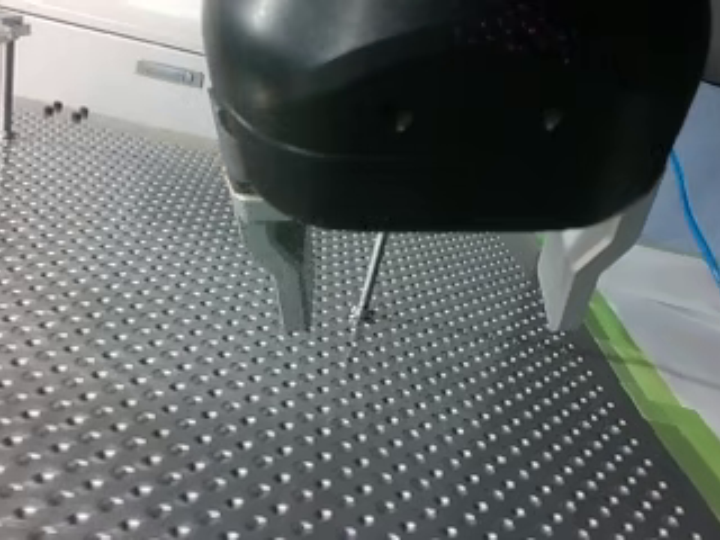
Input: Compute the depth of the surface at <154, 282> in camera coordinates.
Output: 471 millimetres
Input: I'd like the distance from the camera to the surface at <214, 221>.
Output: 599 millimetres
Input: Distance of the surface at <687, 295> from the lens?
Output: 763 millimetres
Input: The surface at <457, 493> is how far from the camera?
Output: 345 millimetres
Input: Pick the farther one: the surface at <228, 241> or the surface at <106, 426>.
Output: The surface at <228, 241>
